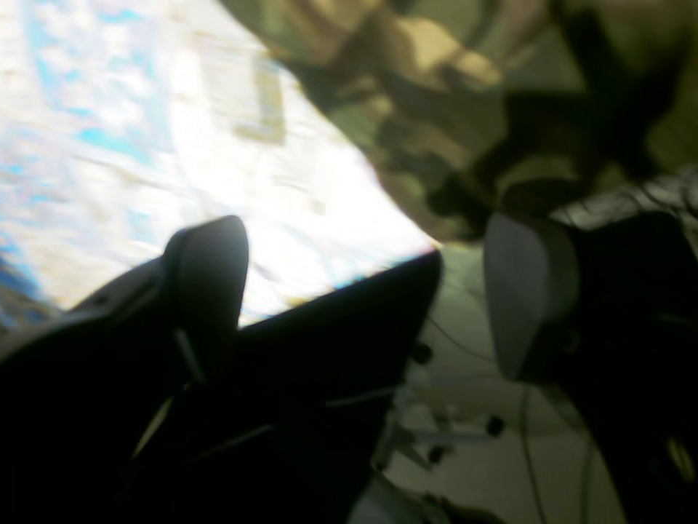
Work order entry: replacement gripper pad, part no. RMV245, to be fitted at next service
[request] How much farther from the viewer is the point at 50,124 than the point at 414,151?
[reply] 2.9 inches
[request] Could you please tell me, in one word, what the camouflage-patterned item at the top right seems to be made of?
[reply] Fabric
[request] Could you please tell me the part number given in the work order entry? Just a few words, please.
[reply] Part no. RMV245
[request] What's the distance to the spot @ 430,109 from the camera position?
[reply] 5.6 inches
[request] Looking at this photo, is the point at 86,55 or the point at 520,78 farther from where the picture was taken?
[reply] The point at 86,55
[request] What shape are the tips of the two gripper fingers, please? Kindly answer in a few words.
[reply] Blocky with rounded corners
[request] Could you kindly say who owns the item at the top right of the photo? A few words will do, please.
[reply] Sorry, the photo can't show that.
